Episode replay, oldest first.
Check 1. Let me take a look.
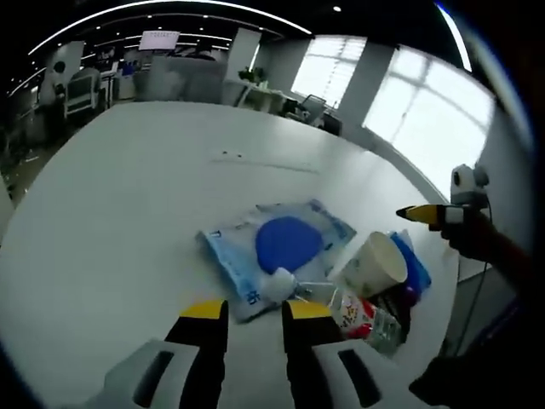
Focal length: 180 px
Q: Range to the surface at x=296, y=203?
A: 0.284 m.
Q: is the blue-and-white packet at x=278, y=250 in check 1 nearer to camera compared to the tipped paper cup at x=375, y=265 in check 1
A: No.
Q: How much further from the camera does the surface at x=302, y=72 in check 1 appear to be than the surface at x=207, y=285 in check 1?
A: 2.939 m.
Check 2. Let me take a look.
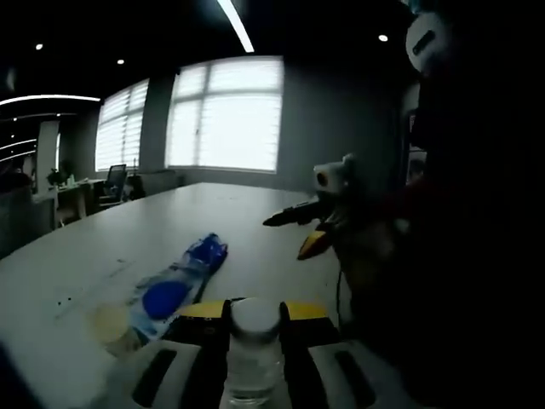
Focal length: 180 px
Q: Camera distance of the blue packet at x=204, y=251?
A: 0.438 m.
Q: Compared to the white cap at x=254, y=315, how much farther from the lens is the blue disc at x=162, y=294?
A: 0.190 m.
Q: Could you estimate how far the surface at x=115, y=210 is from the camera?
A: 0.739 m.
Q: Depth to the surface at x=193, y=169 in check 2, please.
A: 2.389 m.
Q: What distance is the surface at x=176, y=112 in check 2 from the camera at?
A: 2.212 m.
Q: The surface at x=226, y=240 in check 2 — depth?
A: 0.548 m.
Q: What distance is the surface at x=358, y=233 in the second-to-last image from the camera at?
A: 0.292 m.
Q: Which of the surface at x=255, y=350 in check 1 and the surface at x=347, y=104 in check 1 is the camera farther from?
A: The surface at x=347, y=104 in check 1.
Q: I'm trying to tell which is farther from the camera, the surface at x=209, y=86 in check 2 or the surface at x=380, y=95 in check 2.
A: The surface at x=209, y=86 in check 2.
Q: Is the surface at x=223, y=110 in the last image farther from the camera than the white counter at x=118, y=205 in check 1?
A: Yes.
